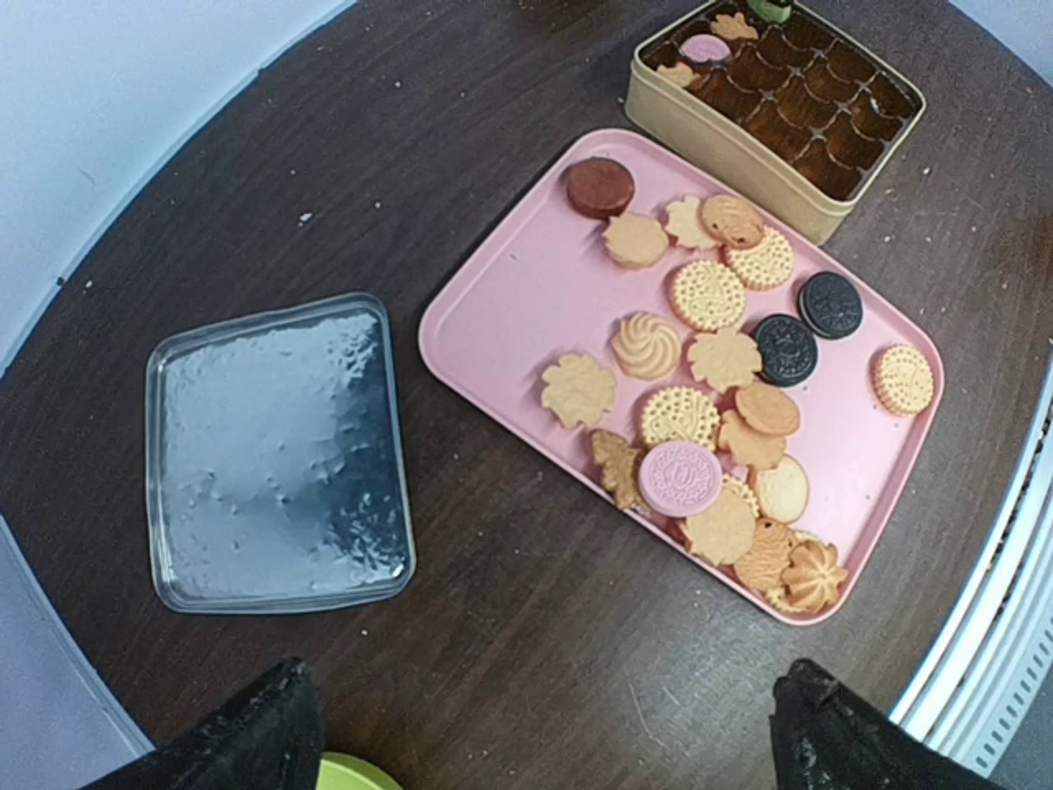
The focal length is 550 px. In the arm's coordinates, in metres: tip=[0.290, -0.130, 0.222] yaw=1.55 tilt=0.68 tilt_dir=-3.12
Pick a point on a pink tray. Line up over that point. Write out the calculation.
Pink tray: pixel (538, 295)
Where the gripper would land: (558, 601)
Gap right in the image ~ -0.012 m
Gap up in the image ~ 0.182 m
Image right, in the arm's axes = (cos(yaw), sin(yaw)) = (cos(1.55), sin(1.55)) = (0.021, 1.000)
Image up, in the arm's axes = (-sin(yaw), cos(yaw)) = (-1.000, 0.021)
Move = gap right * image right + gap up * image up = -0.012 * (0.021, 1.000) + 0.182 * (-1.000, 0.021) = (-0.182, -0.008) m
New position = tip + move = (0.290, -0.130) + (-0.182, -0.008) = (0.108, -0.138) m
Distance to move = sqrt((-0.182)**2 + (-0.008)**2) = 0.182 m
Lined up to begin with (within 0.02 m)? 0.182 >= 0.02, so no
